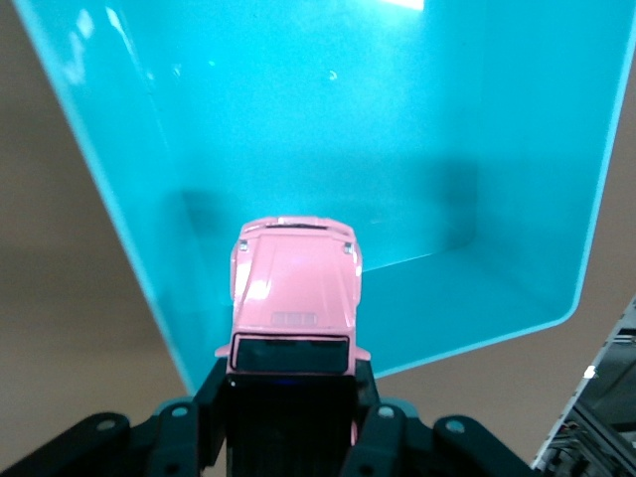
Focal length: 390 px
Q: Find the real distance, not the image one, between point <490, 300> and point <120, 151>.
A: approx. 23.9cm
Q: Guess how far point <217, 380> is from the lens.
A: approx. 13.9cm
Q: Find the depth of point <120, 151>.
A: approx. 17.1cm
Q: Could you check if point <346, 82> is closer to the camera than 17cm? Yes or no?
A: no
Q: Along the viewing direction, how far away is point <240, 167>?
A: approx. 25.3cm
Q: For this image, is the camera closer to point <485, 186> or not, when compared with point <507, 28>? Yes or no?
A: no
